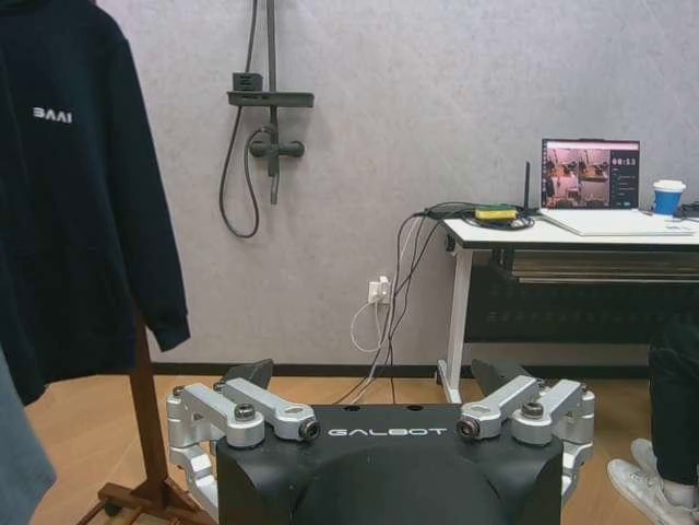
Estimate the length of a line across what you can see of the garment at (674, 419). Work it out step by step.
Real size ≈ 40.7 cm
Edges: (674, 324), (674, 481)
Apparent size = 481 − 324 = 157 px
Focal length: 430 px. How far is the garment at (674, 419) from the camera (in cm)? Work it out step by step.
Distance = focal length × real size ÷ apparent size = 430 × 40.7 ÷ 157 = 111.5 cm
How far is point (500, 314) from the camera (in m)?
1.549
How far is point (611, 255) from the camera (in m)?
1.317
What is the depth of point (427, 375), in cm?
183.5
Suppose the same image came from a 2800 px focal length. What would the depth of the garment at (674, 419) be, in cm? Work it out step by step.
Distance = focal length × real size ÷ apparent size = 2800 × 40.7 ÷ 157 = 725.9 cm
